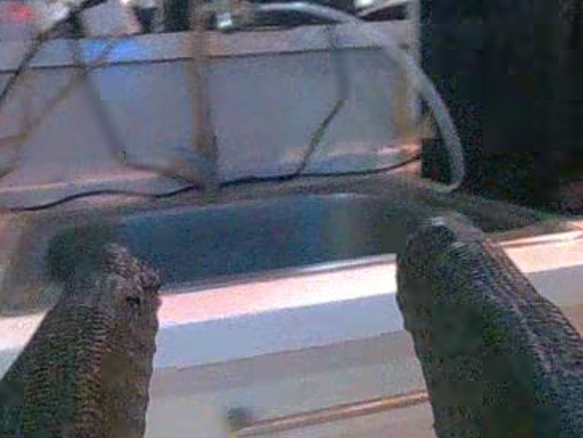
- What is the distance between the camera and the surface at (83, 330) (centimeters)?
- The surface at (83, 330) sits about 7.6 cm away.
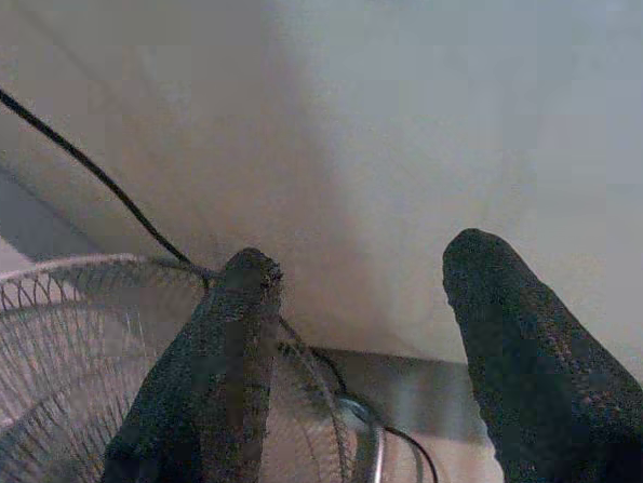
- What is the distance between the camera and the surface at (319, 196) (centimeters)?
- The surface at (319, 196) sits about 31.8 cm away.
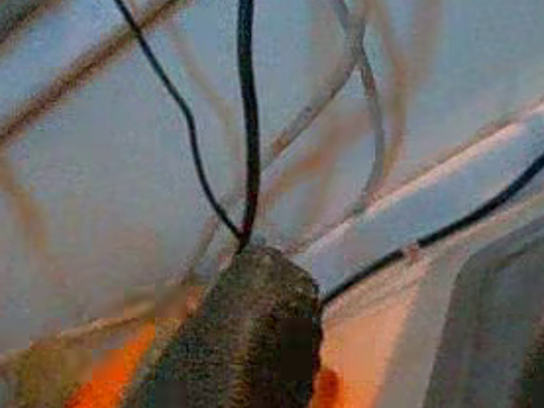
- What is the distance between the camera and the surface at (165, 102) (centimeters)?
- The surface at (165, 102) sits about 47.0 cm away.
